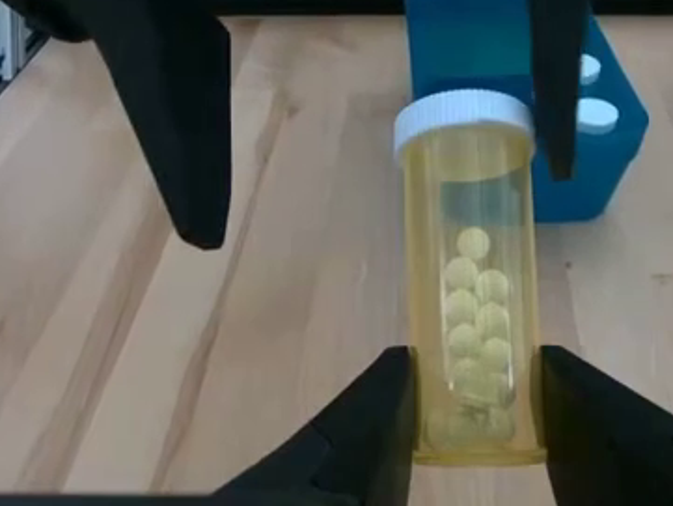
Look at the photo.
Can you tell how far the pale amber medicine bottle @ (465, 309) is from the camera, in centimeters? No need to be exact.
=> Approximately 10 centimeters
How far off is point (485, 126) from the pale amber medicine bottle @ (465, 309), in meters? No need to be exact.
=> Approximately 0.03 meters
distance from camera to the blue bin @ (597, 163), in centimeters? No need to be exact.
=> Approximately 31 centimeters
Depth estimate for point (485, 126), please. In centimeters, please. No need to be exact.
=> Approximately 10 centimeters
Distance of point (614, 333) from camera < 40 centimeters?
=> Yes
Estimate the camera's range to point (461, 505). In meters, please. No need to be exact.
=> Approximately 0.24 meters
